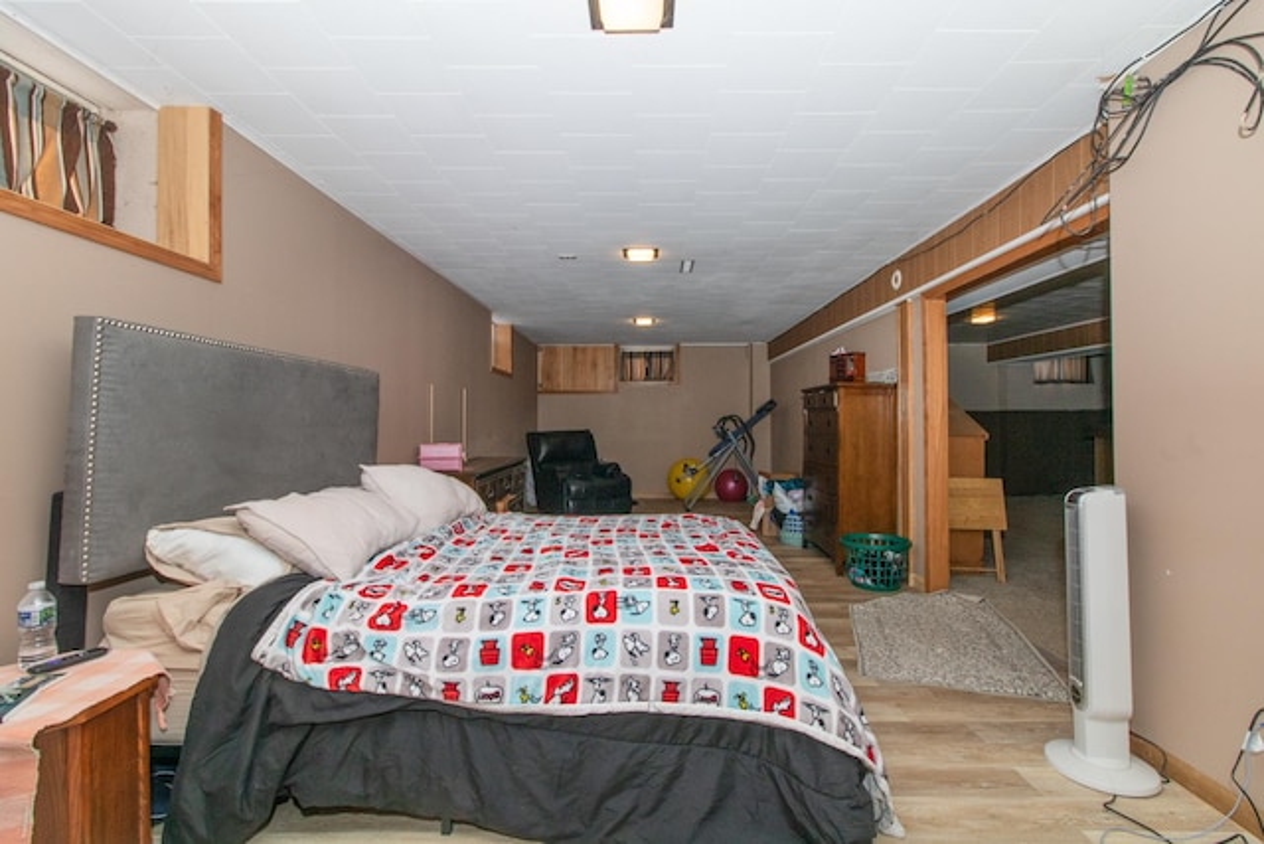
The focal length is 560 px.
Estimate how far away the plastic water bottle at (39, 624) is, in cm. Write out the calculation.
Edges: (37, 580), (36, 663)
Actual size ≈ 20.8 cm
Size in pixels = √((37 - 36)² + (663 - 580)²) = 83 px
Depth = focal length · actual size / size in pixels = 560 · 20.8 / 83 = 140.3 cm
